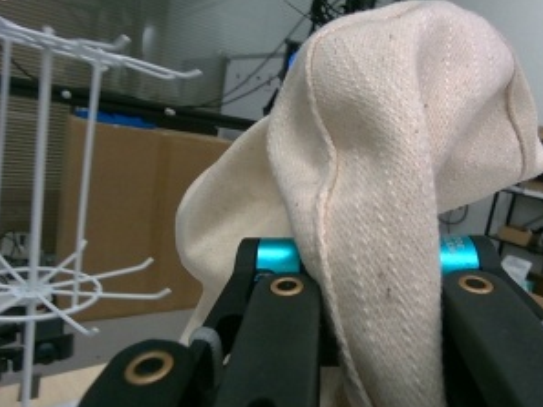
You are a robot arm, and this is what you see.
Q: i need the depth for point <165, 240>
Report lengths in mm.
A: Roughly 1886 mm from the viewpoint.
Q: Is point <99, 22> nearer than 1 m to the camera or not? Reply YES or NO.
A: NO.
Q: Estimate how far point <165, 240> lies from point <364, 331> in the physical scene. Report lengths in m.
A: They're about 1.889 m apart.
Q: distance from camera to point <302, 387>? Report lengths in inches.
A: That's 2.1 in.
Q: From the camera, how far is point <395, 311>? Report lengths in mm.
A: About 68 mm from the camera.
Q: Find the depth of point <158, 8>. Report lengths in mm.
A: It's 2417 mm away.
